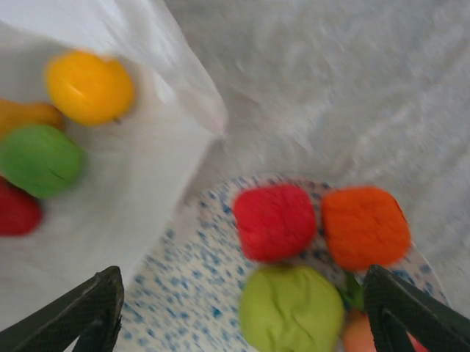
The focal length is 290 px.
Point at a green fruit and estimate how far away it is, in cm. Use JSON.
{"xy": [41, 160], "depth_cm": 25.9}
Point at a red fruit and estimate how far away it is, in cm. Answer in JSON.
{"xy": [275, 215], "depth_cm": 19.3}
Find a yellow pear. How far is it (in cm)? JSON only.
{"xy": [17, 115], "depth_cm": 28.8}
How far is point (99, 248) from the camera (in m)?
0.270
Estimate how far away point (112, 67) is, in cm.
27.2
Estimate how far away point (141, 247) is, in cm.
26.3
